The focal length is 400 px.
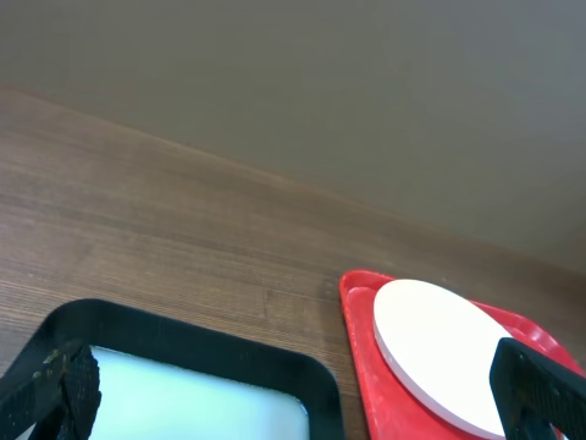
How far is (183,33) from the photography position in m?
0.50

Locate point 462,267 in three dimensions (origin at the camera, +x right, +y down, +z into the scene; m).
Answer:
(0.253, 0.070, 0.588)

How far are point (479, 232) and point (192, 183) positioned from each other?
0.50m

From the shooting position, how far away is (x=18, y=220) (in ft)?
1.08

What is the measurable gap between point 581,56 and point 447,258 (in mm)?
335

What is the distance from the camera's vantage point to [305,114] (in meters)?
0.56

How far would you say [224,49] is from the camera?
512 millimetres

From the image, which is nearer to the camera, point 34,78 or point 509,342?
point 509,342

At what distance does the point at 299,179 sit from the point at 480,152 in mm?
285

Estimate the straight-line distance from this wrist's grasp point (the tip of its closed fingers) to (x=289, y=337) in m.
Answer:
0.25

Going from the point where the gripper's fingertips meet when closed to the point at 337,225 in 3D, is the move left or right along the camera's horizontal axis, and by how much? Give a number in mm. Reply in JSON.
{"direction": "right", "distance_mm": 61}

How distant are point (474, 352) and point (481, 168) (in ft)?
1.08

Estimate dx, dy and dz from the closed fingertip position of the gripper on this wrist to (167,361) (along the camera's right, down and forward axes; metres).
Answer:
(-0.087, 0.064, 0.179)

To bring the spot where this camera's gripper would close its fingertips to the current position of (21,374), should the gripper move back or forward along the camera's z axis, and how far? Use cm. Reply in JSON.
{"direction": "back", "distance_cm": 2.1}

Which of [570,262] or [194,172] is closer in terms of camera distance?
[194,172]

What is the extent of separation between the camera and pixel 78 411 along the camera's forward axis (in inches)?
3.49

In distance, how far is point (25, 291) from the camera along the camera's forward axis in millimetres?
279

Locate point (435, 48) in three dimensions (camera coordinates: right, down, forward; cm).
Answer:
(19.0, -22.9, 52.5)

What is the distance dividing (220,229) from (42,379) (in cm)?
35.8

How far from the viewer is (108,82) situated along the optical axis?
20.63 inches

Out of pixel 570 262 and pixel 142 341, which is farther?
pixel 570 262

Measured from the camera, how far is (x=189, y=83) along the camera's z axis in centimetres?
53.2

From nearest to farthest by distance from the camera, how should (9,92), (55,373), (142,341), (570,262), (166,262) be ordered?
(55,373)
(142,341)
(166,262)
(9,92)
(570,262)

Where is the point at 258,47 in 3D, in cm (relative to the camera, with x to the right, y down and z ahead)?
(-4.5, -22.3, 51.2)

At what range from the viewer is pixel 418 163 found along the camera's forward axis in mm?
616

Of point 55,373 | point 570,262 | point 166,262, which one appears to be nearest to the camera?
point 55,373

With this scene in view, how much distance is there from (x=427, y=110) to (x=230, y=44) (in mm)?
291
